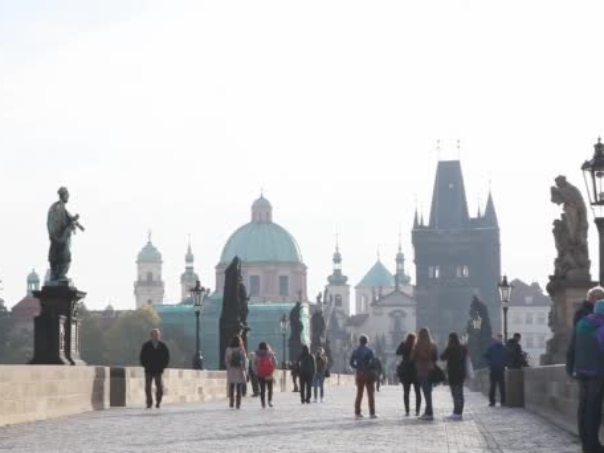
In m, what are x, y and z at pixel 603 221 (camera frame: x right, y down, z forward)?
(3.66, -0.06, 18.45)

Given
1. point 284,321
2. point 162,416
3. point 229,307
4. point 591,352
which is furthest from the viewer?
point 284,321

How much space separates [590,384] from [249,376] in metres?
25.1

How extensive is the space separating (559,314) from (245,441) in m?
13.0

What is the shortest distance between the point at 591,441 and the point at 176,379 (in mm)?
19139

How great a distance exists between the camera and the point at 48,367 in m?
22.5

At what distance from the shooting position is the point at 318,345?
219ft

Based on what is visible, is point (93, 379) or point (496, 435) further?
point (93, 379)

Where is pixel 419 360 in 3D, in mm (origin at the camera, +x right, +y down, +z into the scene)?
(1808, 2073, 23443)

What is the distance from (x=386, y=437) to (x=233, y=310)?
83.7ft

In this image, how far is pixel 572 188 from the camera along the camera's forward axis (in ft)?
96.2

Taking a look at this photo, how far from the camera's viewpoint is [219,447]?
1585 centimetres

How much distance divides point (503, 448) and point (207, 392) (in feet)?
69.6

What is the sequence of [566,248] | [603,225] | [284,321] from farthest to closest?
[284,321] → [566,248] → [603,225]

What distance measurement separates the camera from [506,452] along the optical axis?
15.4 metres

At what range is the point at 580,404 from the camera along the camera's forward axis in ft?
46.3

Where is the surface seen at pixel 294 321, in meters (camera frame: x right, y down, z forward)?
(-0.28, 3.71, 59.50)

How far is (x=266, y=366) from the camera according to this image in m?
29.6

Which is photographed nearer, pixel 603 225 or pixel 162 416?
pixel 603 225

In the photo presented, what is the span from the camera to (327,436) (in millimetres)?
18030

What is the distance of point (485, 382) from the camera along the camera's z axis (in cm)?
4381

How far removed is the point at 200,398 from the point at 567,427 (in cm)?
1773

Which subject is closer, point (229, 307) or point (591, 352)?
point (591, 352)
